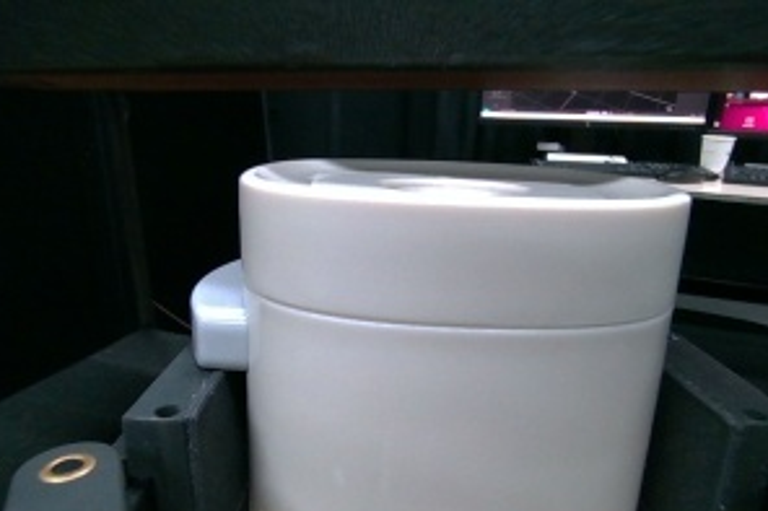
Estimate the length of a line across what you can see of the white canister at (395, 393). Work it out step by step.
Actual size ≈ 5.3 cm
Opposite edges: (247, 388), (654, 402)
Size in the image = sqrt((654 - 247)^2 + (402 - 388)^2) = 407 px
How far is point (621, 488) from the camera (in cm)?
7.3
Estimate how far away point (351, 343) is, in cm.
6.2
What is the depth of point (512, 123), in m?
1.718
